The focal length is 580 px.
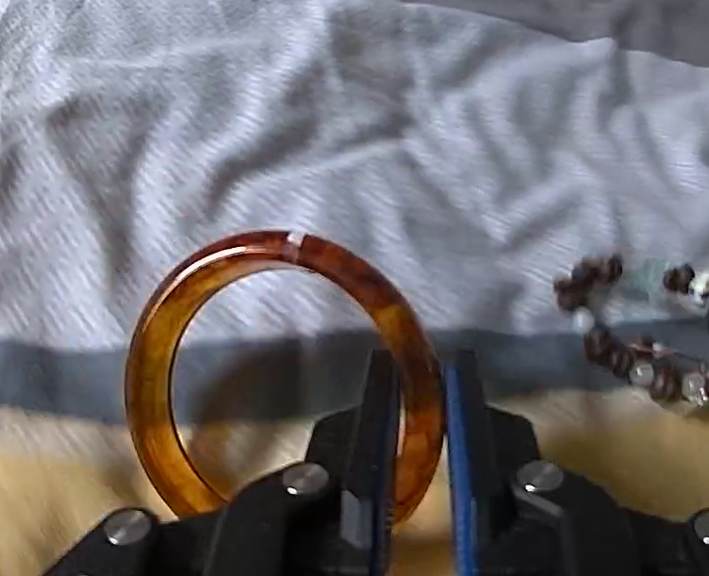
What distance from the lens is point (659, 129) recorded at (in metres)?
0.257

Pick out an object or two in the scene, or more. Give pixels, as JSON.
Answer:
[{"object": "bracelet", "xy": [620, 349]}, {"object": "amber bangle", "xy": [169, 334]}]

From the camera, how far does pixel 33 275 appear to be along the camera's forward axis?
15.8 cm

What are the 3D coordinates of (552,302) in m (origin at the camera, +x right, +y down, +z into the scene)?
(0.066, 0.006, 0.188)

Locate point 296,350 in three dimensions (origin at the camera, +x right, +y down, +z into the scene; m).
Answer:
(-0.016, 0.018, 0.161)

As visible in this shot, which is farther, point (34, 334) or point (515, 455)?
point (34, 334)

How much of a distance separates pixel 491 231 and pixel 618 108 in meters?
0.126

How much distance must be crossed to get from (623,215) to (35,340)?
0.716ft

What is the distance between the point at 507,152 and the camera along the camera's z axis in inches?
8.89

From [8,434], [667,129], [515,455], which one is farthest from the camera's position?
[667,129]

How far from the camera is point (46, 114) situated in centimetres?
18.4

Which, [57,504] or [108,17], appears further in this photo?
[108,17]

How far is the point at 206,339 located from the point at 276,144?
7.8cm

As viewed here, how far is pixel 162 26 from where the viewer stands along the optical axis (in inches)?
8.78

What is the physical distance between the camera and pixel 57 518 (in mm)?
123

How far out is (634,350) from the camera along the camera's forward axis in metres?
0.175

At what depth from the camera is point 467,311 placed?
0.178m

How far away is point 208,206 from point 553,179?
0.136 metres
